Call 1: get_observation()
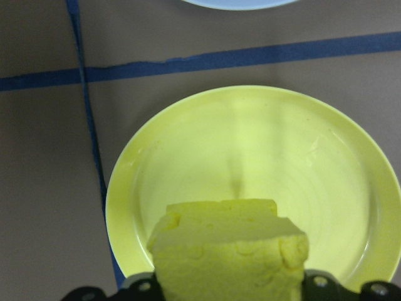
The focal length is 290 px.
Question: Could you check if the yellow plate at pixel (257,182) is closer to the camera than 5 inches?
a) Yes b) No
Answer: b

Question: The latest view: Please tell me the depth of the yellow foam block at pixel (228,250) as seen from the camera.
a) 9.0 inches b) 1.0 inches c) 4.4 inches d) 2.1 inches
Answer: c

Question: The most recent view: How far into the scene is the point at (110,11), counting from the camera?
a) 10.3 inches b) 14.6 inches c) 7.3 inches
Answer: c

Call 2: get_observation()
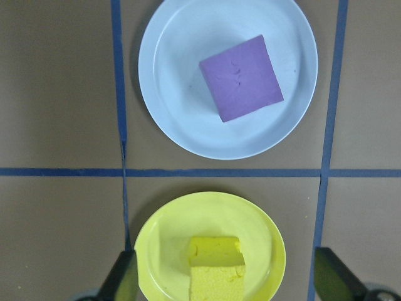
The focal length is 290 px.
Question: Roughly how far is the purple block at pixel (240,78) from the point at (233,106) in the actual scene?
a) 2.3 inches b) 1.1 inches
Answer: b

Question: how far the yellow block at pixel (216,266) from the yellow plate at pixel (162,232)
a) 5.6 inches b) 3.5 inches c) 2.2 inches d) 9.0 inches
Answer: b

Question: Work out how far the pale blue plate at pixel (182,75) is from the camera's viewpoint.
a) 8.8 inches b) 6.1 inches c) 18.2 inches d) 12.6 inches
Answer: d

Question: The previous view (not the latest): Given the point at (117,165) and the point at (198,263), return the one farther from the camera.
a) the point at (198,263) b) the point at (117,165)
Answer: b

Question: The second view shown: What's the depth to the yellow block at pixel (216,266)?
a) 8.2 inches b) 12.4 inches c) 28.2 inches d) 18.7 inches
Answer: b

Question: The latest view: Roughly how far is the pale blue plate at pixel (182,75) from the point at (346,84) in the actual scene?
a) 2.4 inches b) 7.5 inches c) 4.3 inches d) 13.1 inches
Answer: b

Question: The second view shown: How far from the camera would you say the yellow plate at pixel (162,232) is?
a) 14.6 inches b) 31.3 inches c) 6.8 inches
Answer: a

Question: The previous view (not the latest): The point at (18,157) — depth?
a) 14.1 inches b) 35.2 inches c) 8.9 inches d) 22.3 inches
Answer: c

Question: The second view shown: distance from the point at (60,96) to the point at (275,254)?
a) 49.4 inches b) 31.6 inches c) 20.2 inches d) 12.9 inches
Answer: d

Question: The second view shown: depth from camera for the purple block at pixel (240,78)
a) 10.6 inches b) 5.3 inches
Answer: a

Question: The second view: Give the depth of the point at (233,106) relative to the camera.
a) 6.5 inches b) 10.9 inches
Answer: b

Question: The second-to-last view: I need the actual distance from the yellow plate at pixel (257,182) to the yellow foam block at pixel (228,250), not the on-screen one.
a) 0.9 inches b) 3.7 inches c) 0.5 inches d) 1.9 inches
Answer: b

